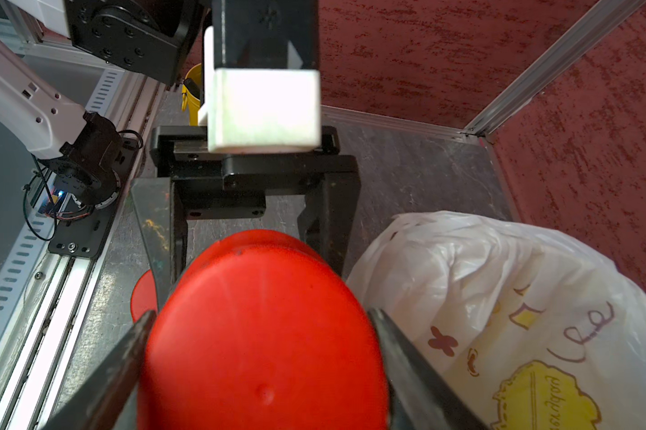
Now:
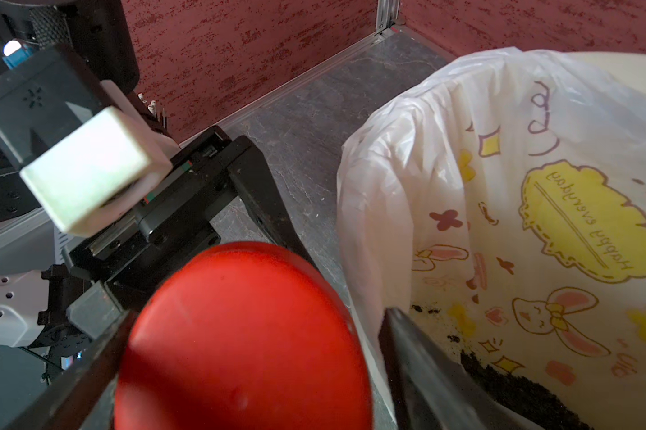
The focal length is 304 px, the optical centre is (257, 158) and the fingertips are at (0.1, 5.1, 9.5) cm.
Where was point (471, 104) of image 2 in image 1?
[540, 276]
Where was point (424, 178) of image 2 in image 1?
[456, 300]
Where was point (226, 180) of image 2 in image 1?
[314, 181]
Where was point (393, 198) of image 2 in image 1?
[431, 299]
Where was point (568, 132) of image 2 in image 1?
[600, 362]
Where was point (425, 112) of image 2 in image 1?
[501, 253]
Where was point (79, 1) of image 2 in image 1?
out of view
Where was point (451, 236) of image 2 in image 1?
[434, 355]
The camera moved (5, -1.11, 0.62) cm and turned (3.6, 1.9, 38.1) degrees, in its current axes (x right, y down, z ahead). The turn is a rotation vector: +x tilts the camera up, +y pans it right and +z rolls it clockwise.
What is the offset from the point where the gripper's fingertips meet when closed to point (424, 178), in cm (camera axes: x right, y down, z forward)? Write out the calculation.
Match in image 1: (456, 300)
Lens distortion: small, but non-square pixels can throw off triangulation
Depth by eye: about 20.9 cm
Right of the camera = (x - centre x) * depth / focal length = (424 - 257) * 20.9 / 304 = 11.5 cm
Down from the camera = (y - centre y) * depth / focal length = (178 - 158) * 20.9 / 304 = 1.4 cm
Offset = (right, down, depth) - fingertips = (11.5, 1.4, 20.9) - (0.1, 5.1, 9.5) = (11.4, -3.7, 11.4) cm
Between the fingers? no
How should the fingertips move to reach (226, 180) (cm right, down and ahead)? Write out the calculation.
Match in image 1: (314, 181)
Lens distortion: small
With the camera's turn undone = (314, 181) rotated by (-3.6, -1.9, -38.1) degrees = (313, 162)
Shift in x = 313 - 226 = 87 px
Pixels from centre = 313 - 257 = 56 px
Depth = (focal length * move right - pixels from centre * move ahead) / shift = (304 * 5 - 56 * 0.62) / 87 = (1520 - 34.72) / 87 = 1485.28 / 87 = 17.1 cm
Right of the camera = (x - centre x) * depth / focal length = (226 - 257) * 17.1 / 304 = -1.7 cm
Down from the camera = (y - centre y) * depth / focal length = (180 - 158) * 17.1 / 304 = 1.2 cm
Offset = (right, down, depth) - fingertips = (-1.7, 1.2, 17.1) - (0.1, 5.1, 9.5) = (-1.8, -3.9, 7.6) cm
Between the fingers? no
